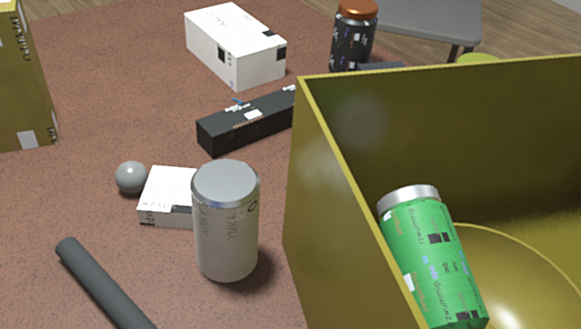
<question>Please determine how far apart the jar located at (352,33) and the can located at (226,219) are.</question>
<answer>Just about 0.440 m.</answer>
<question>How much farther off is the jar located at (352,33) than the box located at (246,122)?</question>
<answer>Roughly 0.111 m.</answer>
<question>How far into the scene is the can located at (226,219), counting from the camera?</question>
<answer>Around 0.442 m.</answer>
